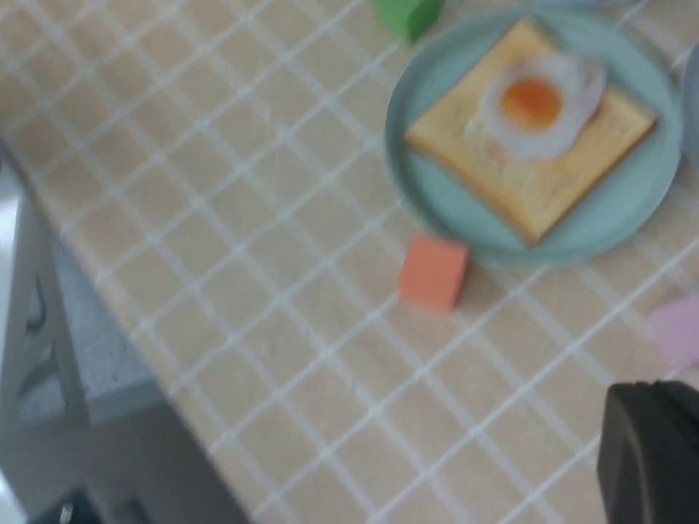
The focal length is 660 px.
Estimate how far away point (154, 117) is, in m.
0.481
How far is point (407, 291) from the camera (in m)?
0.392
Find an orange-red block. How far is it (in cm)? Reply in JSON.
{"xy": [435, 257], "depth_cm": 39.2}
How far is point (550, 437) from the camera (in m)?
0.389
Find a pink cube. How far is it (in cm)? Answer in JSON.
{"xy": [694, 322], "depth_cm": 36.4}
